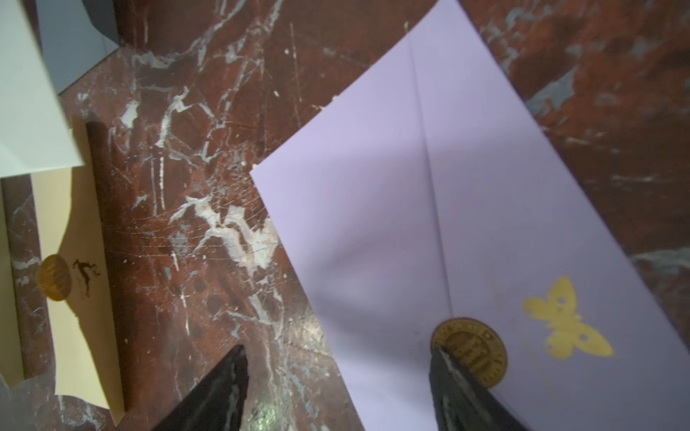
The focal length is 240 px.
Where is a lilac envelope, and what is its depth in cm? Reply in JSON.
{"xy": [429, 208], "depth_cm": 9.4}
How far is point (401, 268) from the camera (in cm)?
9.9
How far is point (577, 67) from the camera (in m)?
0.076
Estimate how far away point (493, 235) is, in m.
0.087
